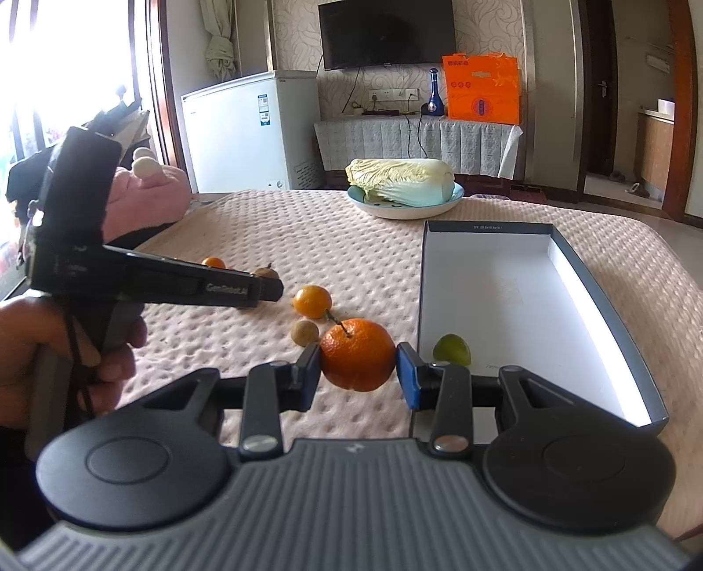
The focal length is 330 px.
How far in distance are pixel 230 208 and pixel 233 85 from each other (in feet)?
4.88

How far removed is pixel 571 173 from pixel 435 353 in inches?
84.86

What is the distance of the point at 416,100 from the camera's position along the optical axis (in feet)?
6.35

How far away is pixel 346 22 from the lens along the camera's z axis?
1.72 m

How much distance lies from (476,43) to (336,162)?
1225 mm

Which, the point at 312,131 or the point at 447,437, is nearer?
the point at 447,437

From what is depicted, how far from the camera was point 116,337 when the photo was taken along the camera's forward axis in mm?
149

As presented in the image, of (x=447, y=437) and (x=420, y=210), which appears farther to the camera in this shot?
(x=420, y=210)

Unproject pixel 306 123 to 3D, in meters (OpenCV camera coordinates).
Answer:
(-0.332, -0.955, 1.954)

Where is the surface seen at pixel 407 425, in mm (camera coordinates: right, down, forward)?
(34, 105, 200)

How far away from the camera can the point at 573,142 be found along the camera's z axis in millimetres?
1642

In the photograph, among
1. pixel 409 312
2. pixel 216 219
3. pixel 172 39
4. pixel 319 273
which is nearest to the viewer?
pixel 409 312

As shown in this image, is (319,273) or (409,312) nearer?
(409,312)

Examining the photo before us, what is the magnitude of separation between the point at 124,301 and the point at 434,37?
2.16 m

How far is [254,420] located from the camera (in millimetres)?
64

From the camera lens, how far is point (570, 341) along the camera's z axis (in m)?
0.24

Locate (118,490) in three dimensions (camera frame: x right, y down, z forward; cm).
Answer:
(-4.0, 3.7, 3.4)

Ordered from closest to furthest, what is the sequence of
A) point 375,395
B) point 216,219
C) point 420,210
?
point 375,395, point 420,210, point 216,219

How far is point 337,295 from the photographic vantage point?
0.34m

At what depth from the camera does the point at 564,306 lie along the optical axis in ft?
0.93

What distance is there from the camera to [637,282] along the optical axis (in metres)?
0.30

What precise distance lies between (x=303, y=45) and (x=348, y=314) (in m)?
2.40

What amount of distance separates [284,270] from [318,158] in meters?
1.91
